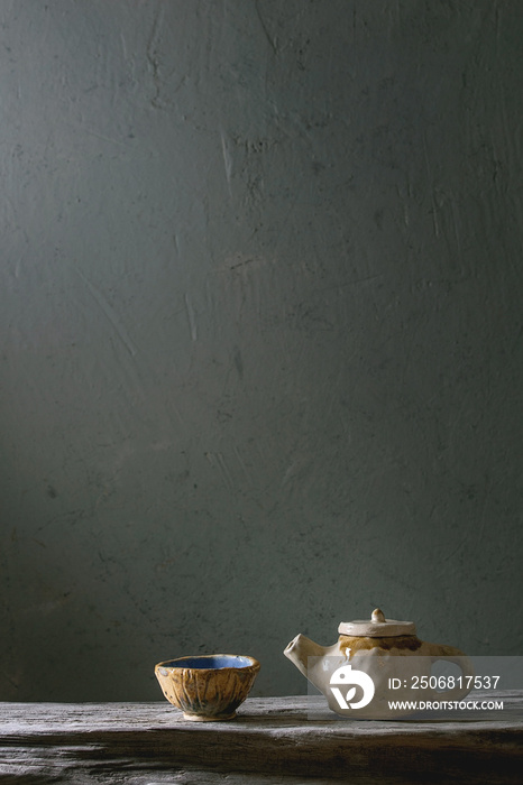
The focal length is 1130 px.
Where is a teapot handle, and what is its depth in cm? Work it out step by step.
Position in the image: (461, 664)
Edges: (443, 645), (461, 696)
Size in pixels = √((461 − 443)² + (696 − 645)²) = 54 px
Physical size ≈ 5.0 cm
Distance = focal length × physical size / size in pixels = 1130 × 5.0 / 54 = 104.6 cm
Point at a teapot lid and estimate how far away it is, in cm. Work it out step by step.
Position in the image: (377, 627)
Edges: (338, 627), (414, 626)
Size in pixels = √((414 − 338)² + (627 − 626)²) = 76 px
Physical size ≈ 6.9 cm
Distance = focal length × physical size / size in pixels = 1130 × 6.9 / 76 = 102.6 cm
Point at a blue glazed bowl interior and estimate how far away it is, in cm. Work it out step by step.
Position in the image: (210, 662)
Edges: (162, 663), (251, 661)
Size in pixels = √((251 − 162)² + (663 − 661)²) = 89 px
Physical size ≈ 8.5 cm
Distance = focal length × physical size / size in pixels = 1130 × 8.5 / 89 = 107.9 cm
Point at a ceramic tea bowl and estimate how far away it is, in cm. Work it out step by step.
Position in the image: (208, 684)
Edges: (161, 686), (254, 680)
Size in pixels = √((254 − 161)² + (686 − 680)²) = 93 px
Physical size ≈ 8.4 cm
Distance = focal length × physical size / size in pixels = 1130 × 8.4 / 93 = 102.1 cm
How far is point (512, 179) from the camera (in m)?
1.20
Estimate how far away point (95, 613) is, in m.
1.18
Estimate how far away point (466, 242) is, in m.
1.20
